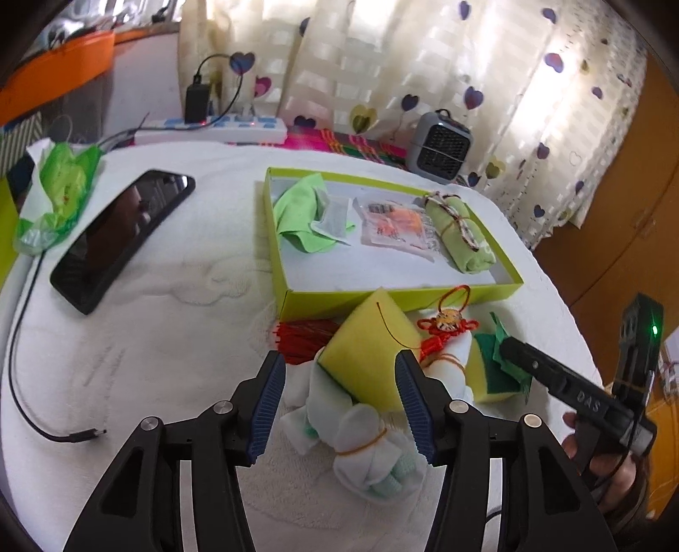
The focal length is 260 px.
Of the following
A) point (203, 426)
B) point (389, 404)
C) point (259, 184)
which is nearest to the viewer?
point (203, 426)

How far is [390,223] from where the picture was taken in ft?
0.858

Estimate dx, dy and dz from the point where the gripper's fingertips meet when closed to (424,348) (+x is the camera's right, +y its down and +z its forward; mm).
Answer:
(58, 6, 37)

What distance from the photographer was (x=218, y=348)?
0.148 meters

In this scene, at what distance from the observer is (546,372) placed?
136 millimetres

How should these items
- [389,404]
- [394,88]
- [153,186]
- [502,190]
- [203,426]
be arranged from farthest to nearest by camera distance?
[502,190]
[394,88]
[153,186]
[389,404]
[203,426]

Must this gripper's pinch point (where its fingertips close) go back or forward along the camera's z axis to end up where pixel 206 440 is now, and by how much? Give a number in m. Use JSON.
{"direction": "back", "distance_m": 0.073}

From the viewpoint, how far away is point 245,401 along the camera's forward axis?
7.8cm

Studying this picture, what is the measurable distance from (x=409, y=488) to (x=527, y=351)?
13.1cm

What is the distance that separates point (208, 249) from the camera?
189 mm

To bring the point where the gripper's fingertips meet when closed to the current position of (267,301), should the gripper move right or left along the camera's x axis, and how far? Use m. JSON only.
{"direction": "left", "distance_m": 0.050}

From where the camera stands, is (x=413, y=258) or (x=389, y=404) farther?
(x=413, y=258)

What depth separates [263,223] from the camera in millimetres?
225

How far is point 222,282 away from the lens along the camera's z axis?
17.6 cm

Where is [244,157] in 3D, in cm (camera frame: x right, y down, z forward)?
(-12.1, -16.9, 29.2)

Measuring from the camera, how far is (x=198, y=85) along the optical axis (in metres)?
0.264

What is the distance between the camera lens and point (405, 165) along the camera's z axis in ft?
1.481

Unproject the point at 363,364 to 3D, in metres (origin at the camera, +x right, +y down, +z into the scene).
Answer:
(0.013, 0.038, 0.125)

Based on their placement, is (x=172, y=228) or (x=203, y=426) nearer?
(x=203, y=426)

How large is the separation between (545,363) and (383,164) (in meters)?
0.398

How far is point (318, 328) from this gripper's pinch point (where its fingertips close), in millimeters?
50

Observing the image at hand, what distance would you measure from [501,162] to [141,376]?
878mm

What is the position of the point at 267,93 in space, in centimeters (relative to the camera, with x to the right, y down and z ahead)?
(-13.3, -36.6, 37.8)

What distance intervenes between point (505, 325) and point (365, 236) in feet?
0.616

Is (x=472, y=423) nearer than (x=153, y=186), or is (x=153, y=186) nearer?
(x=472, y=423)

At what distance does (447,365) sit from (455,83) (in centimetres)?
60.1

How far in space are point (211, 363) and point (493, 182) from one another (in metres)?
0.845
